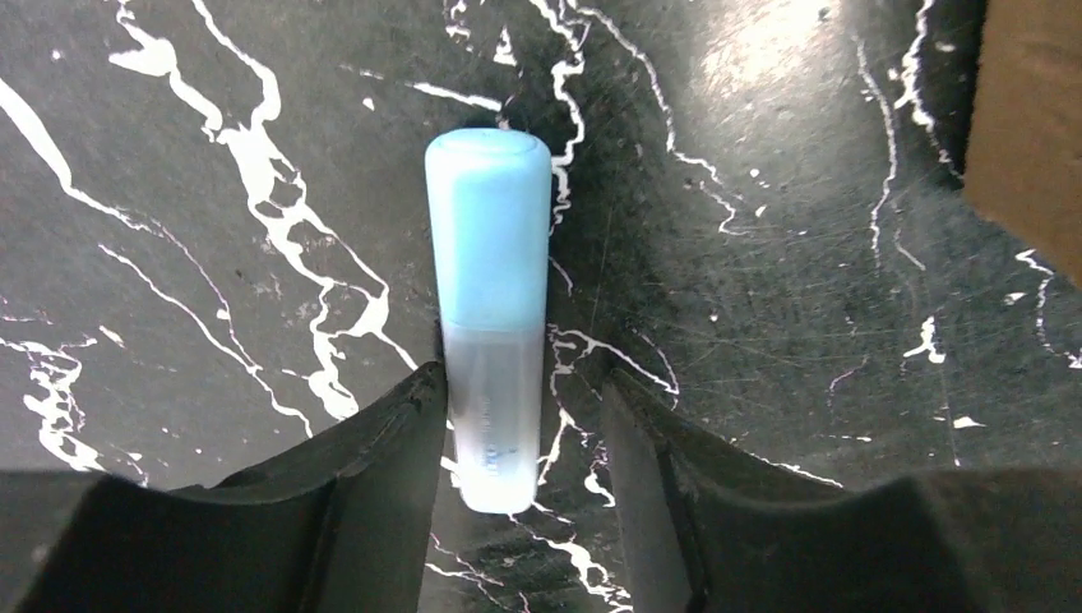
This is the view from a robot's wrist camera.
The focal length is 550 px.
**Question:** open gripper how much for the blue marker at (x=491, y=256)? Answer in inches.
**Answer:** 0.9 in

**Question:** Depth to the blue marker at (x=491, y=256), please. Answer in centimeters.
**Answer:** 11.3 cm

